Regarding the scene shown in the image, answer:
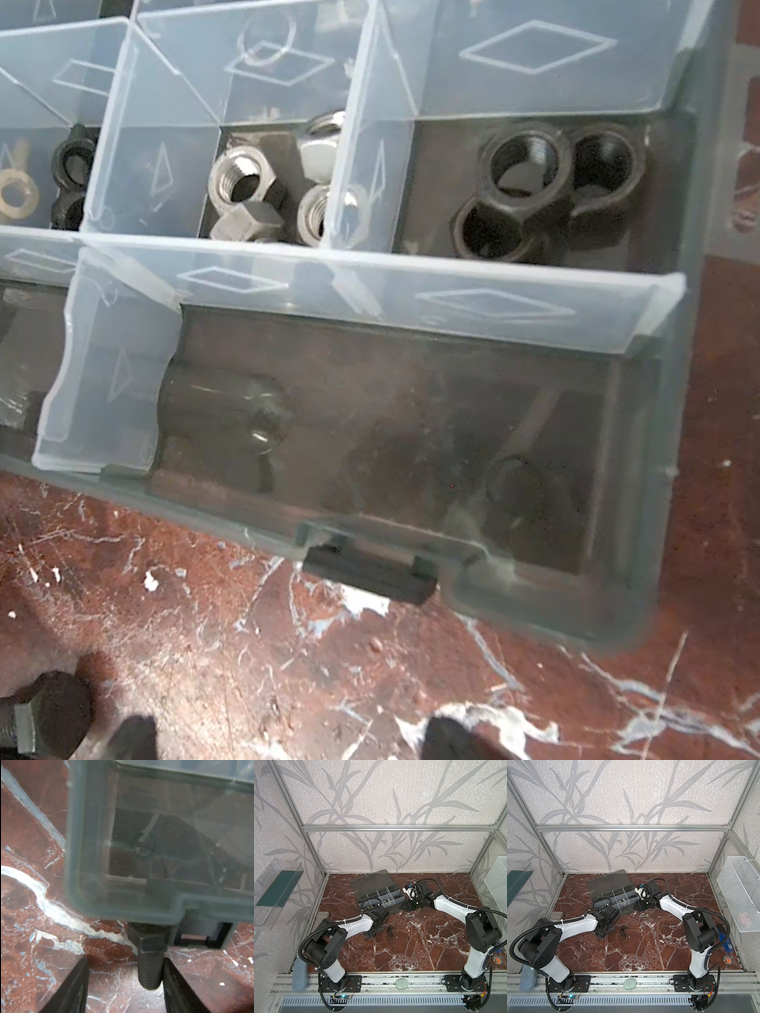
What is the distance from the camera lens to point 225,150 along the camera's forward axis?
205 mm

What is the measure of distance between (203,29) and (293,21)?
0.028m

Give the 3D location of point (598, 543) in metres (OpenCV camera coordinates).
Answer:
(0.055, 0.041, 0.169)

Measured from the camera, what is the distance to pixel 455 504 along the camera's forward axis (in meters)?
0.182

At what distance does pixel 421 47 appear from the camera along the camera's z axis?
0.549 feet

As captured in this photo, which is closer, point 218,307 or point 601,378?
point 601,378

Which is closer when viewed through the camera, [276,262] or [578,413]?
[276,262]

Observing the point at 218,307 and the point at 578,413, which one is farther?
the point at 218,307

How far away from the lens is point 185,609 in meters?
0.196

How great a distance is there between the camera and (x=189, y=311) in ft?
0.696

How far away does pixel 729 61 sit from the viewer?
0.141m

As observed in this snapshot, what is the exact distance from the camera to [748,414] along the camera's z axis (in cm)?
17.2

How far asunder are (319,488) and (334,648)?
0.150 feet

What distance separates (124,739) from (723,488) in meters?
0.153

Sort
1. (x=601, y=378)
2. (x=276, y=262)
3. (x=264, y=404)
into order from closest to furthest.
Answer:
(x=276, y=262) → (x=601, y=378) → (x=264, y=404)

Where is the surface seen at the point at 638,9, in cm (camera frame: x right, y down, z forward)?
(5.6, -7.7, 14.9)

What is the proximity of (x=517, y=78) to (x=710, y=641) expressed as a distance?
0.480 ft

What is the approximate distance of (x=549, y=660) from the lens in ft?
0.561

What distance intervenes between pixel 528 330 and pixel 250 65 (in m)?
0.112

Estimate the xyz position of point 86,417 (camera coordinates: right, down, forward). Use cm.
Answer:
(-8.8, 1.0, 16.8)

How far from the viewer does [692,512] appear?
17.0 centimetres

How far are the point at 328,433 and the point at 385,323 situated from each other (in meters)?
0.037

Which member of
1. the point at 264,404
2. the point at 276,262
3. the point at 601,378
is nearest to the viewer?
the point at 276,262
